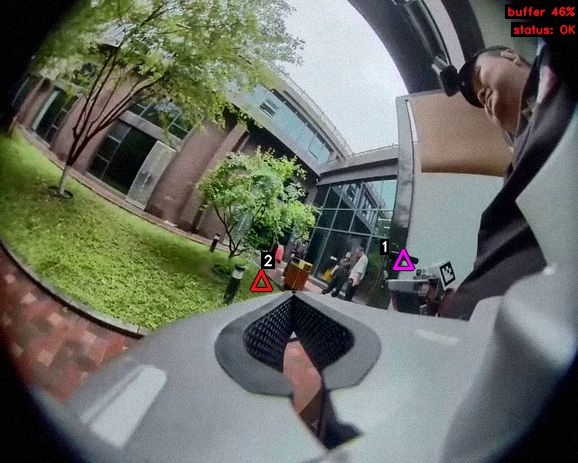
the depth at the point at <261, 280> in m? 3.13 meters.
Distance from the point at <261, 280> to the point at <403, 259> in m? 3.12 meters.
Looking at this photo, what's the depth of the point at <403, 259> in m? 0.46 meters.
